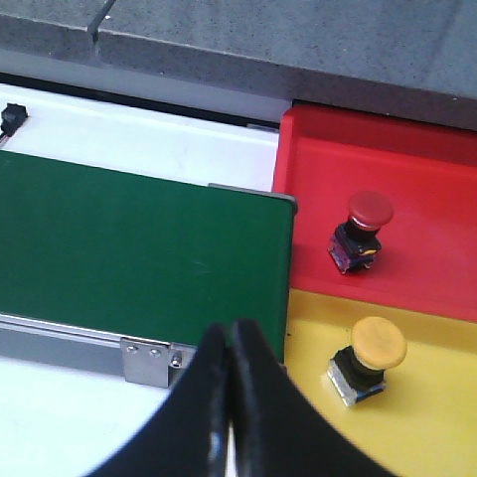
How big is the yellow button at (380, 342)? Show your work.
True size: about 3.6 cm
Edges: (352, 342), (405, 342)
Apparent size = 405 - 352 = 53 px
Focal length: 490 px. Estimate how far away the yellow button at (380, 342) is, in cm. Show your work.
Distance = focal length * true size / apparent size = 490 * 3.6 / 53 = 33.3 cm
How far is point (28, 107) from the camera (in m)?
0.57
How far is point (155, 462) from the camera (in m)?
0.06
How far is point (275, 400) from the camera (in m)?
0.08
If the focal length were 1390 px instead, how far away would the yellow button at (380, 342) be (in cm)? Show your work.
Distance = focal length * true size / apparent size = 1390 * 3.6 / 53 = 94.4 cm
